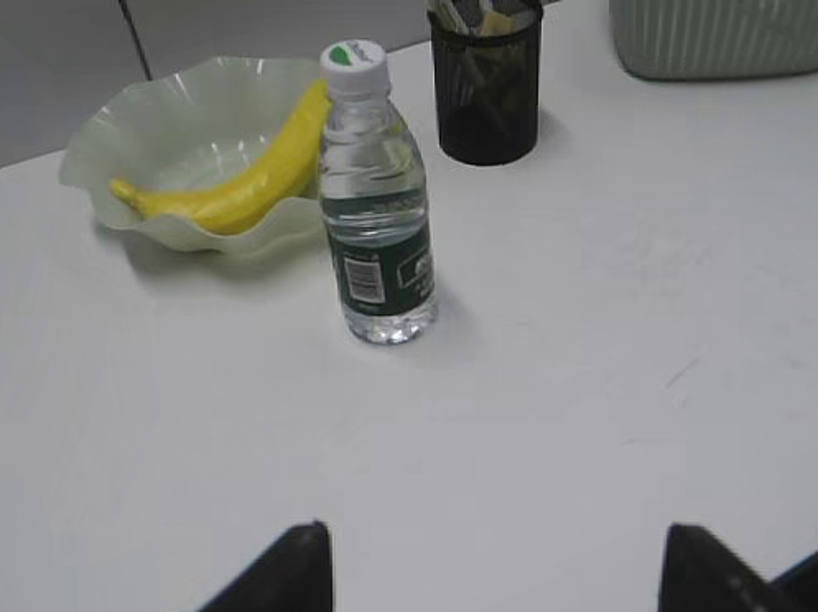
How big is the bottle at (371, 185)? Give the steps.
Real span ≈ 17.1 cm
Opposite edges: (360, 42), (385, 343)
Apparent span = √((385 − 360)² + (343 − 42)²) = 302 px
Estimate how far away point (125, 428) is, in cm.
45.1
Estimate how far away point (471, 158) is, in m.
0.62
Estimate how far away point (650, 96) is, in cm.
67.6
